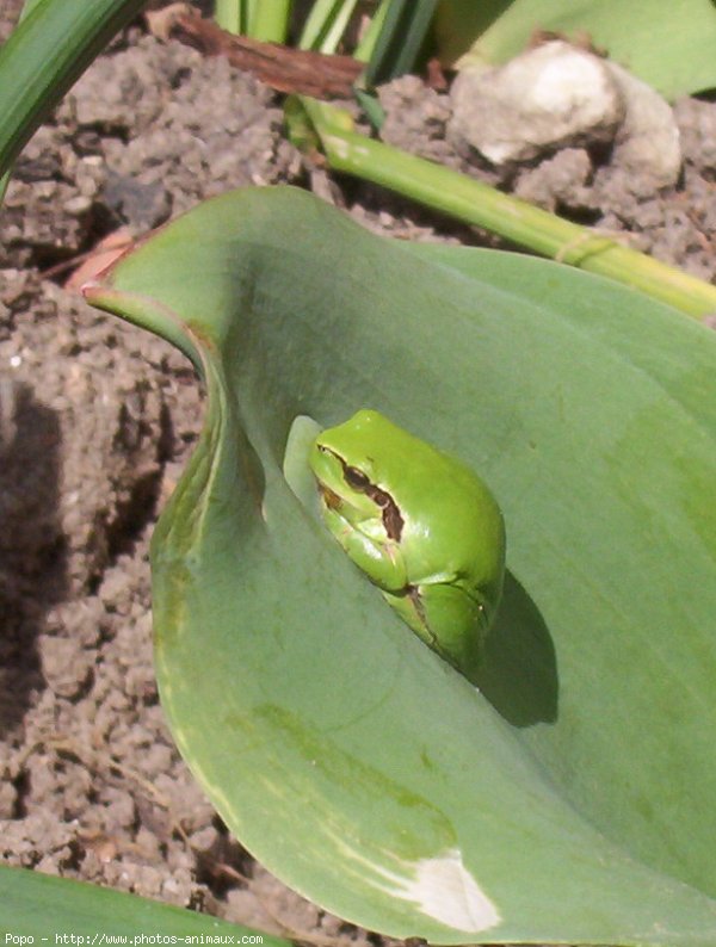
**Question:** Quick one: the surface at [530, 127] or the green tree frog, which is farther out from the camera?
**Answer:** the surface at [530, 127]

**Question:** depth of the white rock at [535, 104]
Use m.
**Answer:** about 0.338 m

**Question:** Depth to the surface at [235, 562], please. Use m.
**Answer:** about 0.196 m

